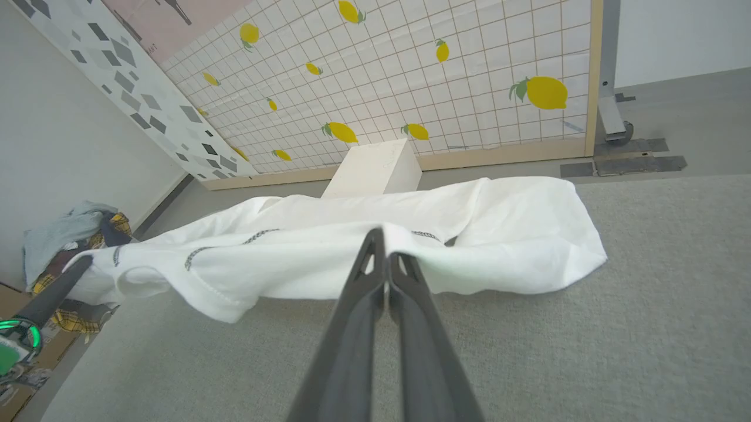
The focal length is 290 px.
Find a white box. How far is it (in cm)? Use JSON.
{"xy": [379, 170], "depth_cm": 83.8}
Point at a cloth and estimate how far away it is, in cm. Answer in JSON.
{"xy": [71, 229], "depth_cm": 117.6}
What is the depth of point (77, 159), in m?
1.49
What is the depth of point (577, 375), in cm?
17.6
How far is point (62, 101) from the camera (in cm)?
140.6
